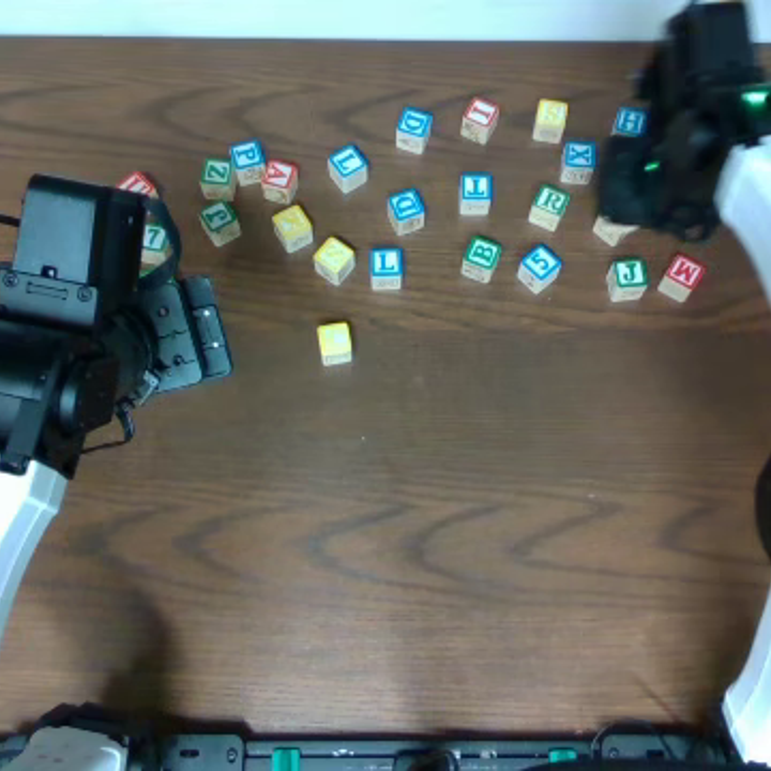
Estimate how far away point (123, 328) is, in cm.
55.2
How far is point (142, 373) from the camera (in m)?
0.575
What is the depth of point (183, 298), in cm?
60.5
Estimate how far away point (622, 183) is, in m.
0.782
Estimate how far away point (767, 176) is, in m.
0.574
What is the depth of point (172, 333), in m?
0.605
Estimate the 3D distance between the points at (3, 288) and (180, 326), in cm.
13.9
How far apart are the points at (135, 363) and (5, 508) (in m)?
0.157
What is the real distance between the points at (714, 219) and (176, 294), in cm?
44.7
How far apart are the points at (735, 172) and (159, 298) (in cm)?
36.0
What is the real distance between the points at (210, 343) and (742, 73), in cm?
40.1
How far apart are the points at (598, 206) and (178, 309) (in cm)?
36.4
